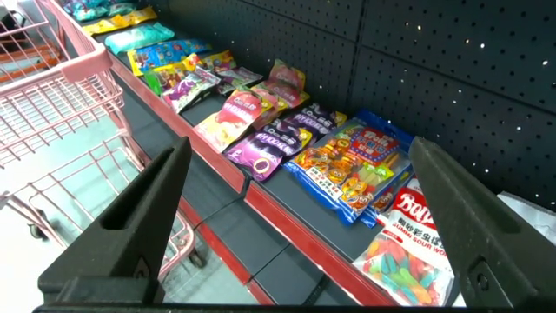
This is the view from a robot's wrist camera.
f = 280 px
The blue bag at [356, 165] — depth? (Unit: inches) 20.2 inches
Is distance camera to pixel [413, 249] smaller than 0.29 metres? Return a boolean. false
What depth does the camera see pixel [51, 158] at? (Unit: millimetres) 1322 millimetres
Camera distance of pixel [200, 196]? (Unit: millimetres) 1022 millimetres
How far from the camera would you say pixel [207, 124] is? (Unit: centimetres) 65.6 centimetres
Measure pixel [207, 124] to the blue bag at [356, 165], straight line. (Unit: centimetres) 34.6 centimetres
